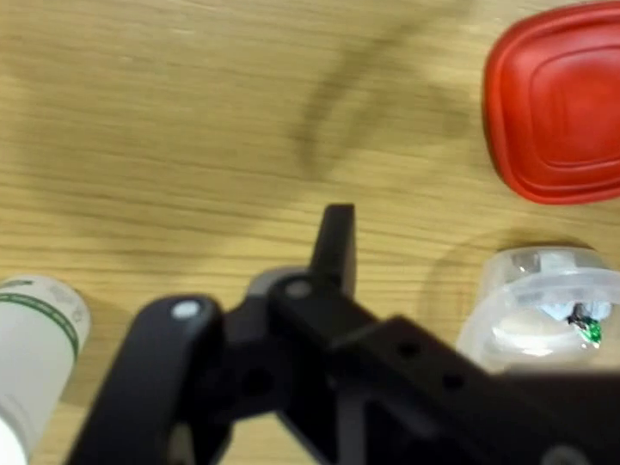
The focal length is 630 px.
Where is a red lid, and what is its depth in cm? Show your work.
Position in the image: (590, 88)
Opposite edges: (575, 6), (604, 198)
Apparent span = √((604 - 575)² + (198 - 6)²) = 194 px
True span ≈ 11.2 cm
Depth = focal length × true span / apparent span = 630 × 11.2 / 194 = 36.4 cm
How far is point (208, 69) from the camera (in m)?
0.340
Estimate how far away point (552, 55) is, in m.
0.337
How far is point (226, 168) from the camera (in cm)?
36.3
